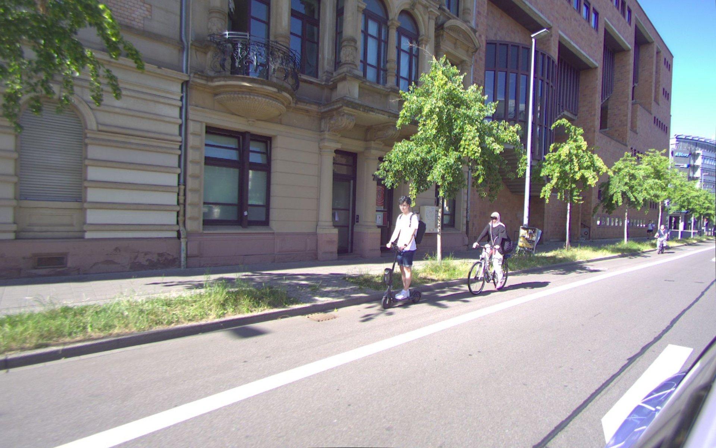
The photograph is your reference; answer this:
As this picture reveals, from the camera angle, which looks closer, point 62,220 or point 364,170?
point 62,220

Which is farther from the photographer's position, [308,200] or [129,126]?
[308,200]

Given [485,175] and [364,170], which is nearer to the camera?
[485,175]

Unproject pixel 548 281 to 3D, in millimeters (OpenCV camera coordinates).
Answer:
(5259, 1596, 9959)

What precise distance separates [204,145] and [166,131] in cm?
100

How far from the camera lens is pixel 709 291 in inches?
341

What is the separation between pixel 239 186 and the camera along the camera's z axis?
10226 millimetres

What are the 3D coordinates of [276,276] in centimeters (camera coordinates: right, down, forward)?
(-177, 127, 852)

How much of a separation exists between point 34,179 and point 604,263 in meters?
18.2

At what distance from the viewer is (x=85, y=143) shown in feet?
26.0

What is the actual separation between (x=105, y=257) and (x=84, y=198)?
130 centimetres

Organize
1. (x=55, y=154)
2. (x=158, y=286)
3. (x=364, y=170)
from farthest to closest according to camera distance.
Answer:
(x=364, y=170)
(x=55, y=154)
(x=158, y=286)

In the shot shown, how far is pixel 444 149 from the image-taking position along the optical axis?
30.7 feet

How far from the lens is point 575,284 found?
9.49 metres

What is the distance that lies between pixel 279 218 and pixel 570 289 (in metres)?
7.64

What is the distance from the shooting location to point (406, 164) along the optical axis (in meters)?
9.85

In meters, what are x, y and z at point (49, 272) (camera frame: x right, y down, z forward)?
(-6.04, 1.01, 7.36)

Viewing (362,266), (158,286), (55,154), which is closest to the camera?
(158,286)

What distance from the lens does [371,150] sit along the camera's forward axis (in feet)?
40.6

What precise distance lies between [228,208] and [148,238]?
2111 mm

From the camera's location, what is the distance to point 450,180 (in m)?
9.48

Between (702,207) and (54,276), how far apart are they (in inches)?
2286

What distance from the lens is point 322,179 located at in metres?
11.5
